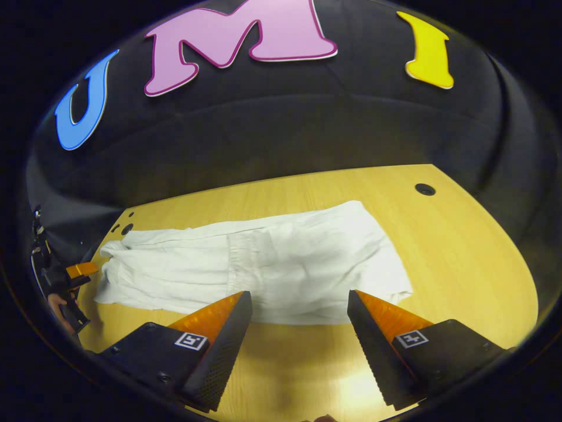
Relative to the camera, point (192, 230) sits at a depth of 37.9 cm.
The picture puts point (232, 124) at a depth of 35.2 cm.
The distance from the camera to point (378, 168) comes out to 47.8 cm.
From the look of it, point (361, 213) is 32.6 cm from the camera.
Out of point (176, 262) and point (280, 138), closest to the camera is point (176, 262).
